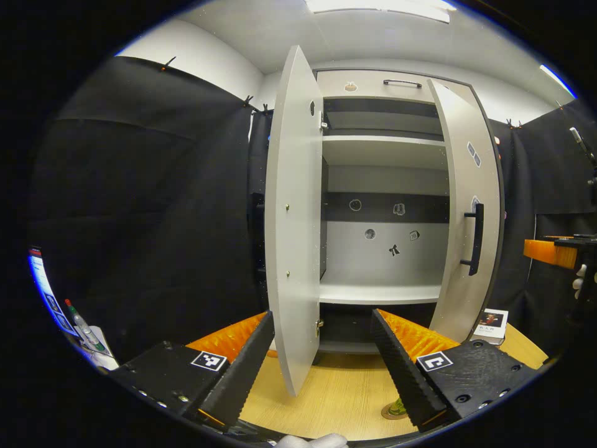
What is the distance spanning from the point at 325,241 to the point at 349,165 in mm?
327

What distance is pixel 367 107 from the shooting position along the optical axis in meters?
0.465

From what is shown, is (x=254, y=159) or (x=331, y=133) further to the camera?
(x=254, y=159)

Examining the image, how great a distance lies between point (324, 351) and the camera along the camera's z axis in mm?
460

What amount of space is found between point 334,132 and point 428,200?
0.464m

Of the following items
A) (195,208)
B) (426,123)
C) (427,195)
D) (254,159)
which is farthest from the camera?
(254,159)

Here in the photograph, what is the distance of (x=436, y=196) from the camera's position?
0.606 metres

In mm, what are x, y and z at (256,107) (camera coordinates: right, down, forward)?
(-302, -856, 1071)

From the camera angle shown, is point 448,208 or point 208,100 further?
point 208,100

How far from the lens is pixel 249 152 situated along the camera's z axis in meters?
1.073

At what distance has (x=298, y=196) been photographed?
0.295m

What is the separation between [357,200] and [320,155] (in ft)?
1.005

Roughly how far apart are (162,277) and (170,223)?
0.257 meters

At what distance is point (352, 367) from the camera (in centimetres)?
48.7

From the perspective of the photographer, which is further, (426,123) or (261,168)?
(261,168)

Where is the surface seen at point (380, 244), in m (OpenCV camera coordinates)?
(0.296, 0.086, 0.671)

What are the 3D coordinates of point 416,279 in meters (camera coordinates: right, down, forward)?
(0.389, 0.212, 0.557)

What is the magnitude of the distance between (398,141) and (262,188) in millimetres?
831

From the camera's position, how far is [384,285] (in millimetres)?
532

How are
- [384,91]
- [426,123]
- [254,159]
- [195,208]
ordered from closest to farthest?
[384,91]
[426,123]
[195,208]
[254,159]

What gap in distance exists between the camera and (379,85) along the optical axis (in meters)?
0.389

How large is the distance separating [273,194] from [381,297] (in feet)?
1.383

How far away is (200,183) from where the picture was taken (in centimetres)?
82.8
